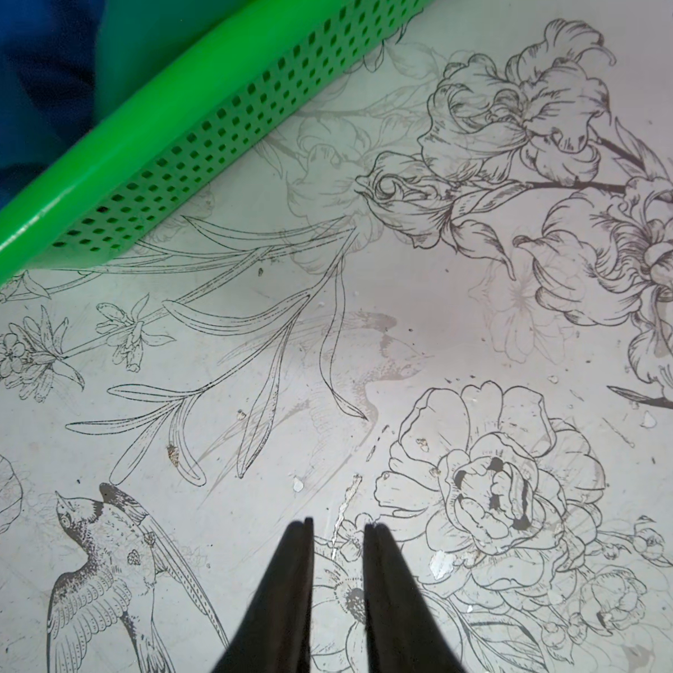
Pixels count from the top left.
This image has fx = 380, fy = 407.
Measured horizontally, which side edge of the photo is a longer distance from the basket at (52, 234): left or right?
Answer:
right
Bucketing x into two bins where bin 0 is the left half, which does the part of the basket at (52, 234) fall in, column 1 or column 0?
Answer:
column 0
